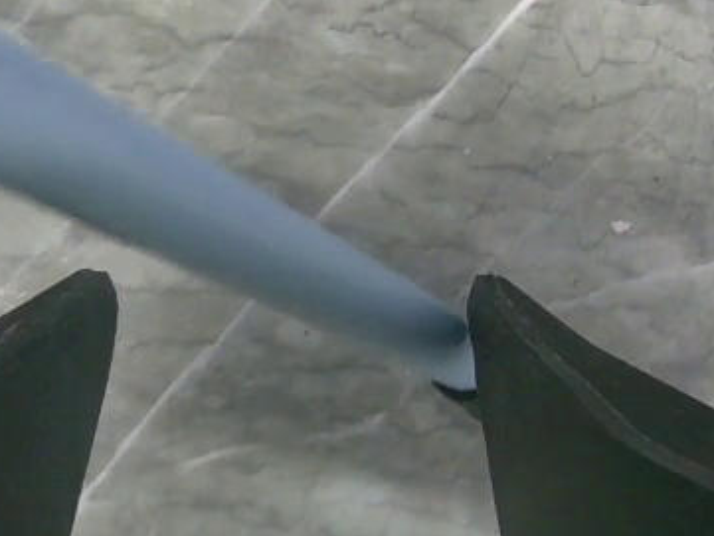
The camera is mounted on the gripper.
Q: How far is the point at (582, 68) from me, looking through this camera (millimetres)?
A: 183 millimetres.
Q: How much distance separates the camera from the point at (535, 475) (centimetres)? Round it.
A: 11 centimetres.
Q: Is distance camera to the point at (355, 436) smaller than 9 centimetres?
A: No.
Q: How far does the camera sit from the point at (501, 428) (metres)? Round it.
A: 0.13 metres.
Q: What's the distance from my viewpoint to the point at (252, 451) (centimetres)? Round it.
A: 19 centimetres.
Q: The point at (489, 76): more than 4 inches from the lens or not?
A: Yes.
